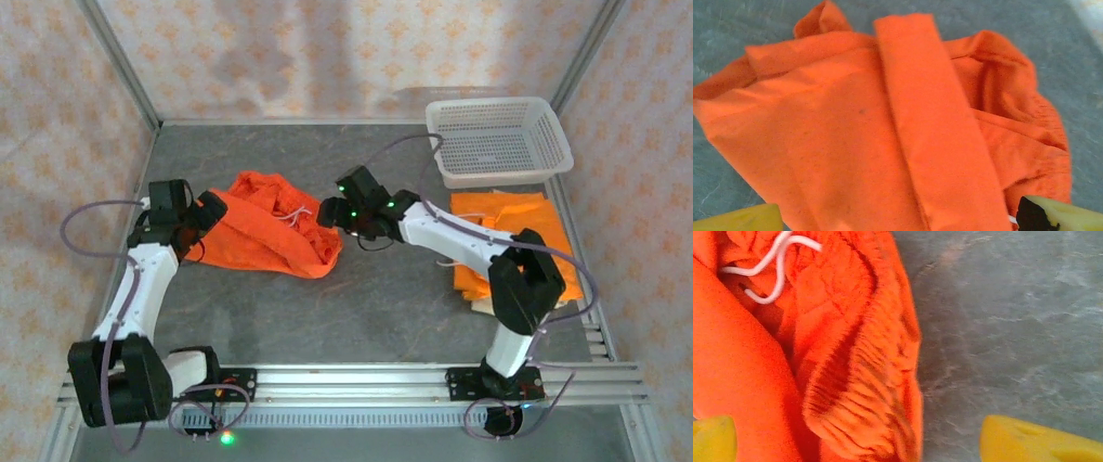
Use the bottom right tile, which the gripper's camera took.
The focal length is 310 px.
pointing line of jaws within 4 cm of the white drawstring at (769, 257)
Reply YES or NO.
NO

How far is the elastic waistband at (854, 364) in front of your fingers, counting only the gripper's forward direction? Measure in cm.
3.1

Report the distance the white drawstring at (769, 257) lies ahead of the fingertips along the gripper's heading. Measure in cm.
14.4

